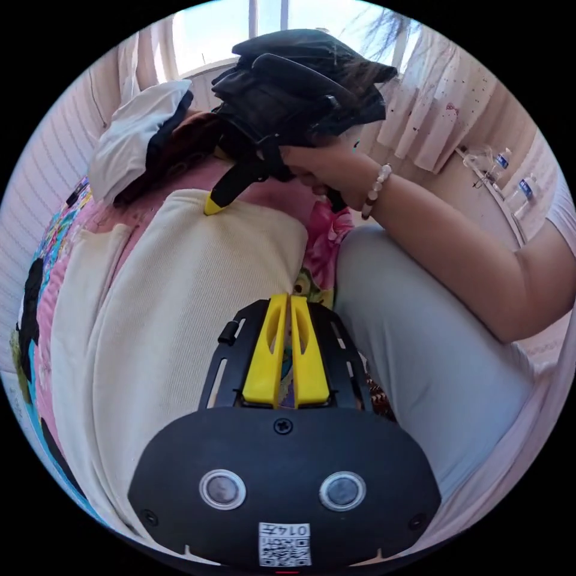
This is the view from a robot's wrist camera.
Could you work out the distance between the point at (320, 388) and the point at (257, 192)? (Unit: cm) 29.3 centimeters.
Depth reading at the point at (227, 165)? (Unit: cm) 28.7 centimeters.
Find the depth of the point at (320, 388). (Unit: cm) 6.3 centimeters.
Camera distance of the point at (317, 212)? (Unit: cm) 28.3 centimeters.
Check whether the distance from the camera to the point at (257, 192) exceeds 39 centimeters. No.
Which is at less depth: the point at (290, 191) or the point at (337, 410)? The point at (337, 410).
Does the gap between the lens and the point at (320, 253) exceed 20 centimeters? Yes.
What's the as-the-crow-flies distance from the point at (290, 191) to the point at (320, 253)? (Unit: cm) 12.9 centimeters.
